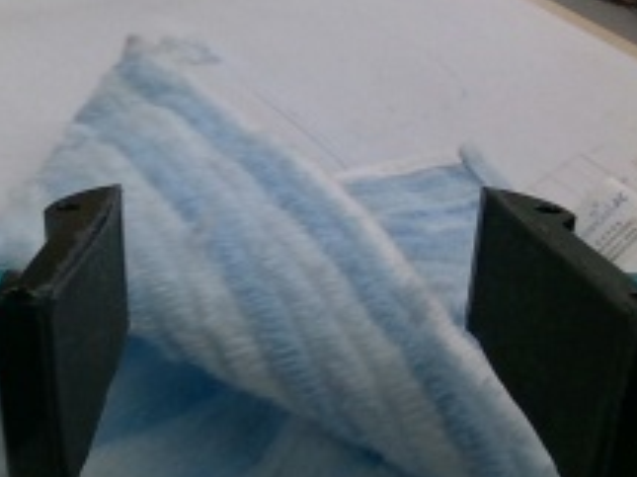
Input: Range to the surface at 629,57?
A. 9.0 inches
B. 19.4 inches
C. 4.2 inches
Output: B
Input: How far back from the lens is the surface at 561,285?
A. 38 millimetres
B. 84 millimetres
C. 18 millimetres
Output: B
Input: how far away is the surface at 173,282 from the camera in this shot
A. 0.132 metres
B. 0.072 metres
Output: A
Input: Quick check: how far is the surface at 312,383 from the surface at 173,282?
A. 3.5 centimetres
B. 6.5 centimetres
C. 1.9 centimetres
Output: A
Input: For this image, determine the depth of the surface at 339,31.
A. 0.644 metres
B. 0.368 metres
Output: B
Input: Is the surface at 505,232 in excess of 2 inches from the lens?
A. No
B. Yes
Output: B
